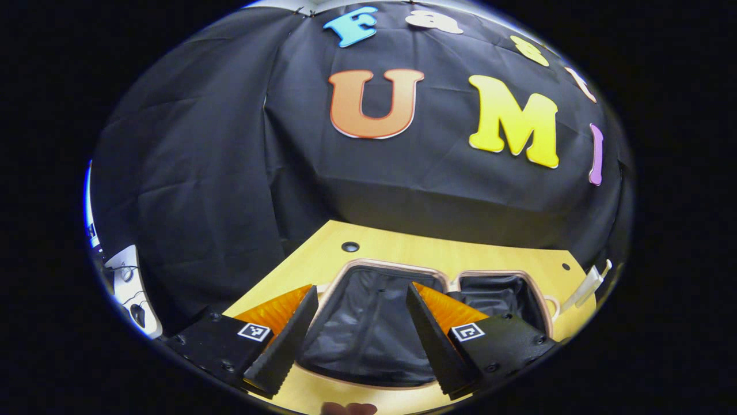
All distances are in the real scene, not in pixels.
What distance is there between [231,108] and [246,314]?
1.982 feet

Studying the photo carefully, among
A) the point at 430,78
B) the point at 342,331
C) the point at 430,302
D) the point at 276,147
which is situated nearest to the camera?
the point at 430,302

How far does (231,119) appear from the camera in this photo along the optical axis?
36.7 cm

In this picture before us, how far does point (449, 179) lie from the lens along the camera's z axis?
1.565 ft

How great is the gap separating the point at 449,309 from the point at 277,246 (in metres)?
0.664

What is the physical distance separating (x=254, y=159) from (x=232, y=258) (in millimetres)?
381

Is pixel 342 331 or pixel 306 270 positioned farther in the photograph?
pixel 306 270

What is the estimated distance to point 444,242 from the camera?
540 mm

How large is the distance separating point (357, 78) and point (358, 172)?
34.7 centimetres

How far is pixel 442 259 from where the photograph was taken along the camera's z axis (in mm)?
456

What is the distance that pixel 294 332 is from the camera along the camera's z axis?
0.075 meters

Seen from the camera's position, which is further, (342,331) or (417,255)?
(417,255)

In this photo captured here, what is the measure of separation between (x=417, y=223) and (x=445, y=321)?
0.498 m

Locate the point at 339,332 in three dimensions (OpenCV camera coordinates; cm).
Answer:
(-4.2, 21.1, 21.5)

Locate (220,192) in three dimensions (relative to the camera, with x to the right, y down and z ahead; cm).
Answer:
(-43.8, -5.9, 41.2)

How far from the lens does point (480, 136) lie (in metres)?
0.399

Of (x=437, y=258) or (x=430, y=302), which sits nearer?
(x=430, y=302)

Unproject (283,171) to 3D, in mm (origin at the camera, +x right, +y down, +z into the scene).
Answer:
(-288, -147, 564)

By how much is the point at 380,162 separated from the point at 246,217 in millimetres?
470

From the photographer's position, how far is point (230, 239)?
0.463 meters

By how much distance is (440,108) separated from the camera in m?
0.400

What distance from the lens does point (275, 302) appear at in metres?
0.097

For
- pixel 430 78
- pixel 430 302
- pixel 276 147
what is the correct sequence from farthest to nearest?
pixel 276 147 > pixel 430 78 > pixel 430 302
